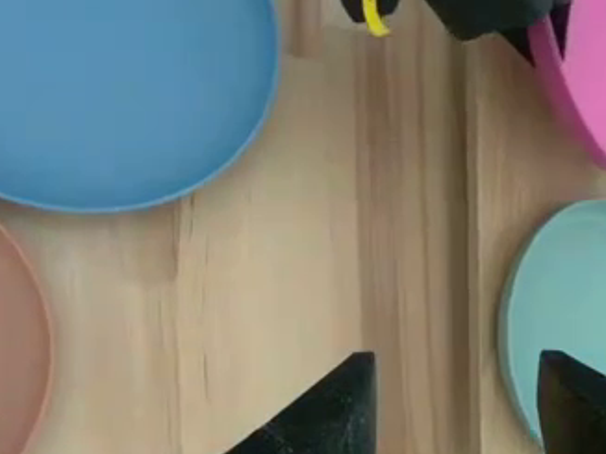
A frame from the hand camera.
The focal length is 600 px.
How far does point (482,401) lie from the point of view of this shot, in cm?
Maybe 35.0 centimeters.

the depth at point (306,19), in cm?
39.5 centimeters from the camera.

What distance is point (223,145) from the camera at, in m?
0.355 meters or so.

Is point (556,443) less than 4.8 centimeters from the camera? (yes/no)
no

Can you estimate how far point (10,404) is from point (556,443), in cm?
Roughly 28.6 centimeters.

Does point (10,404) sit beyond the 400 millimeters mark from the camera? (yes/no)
no

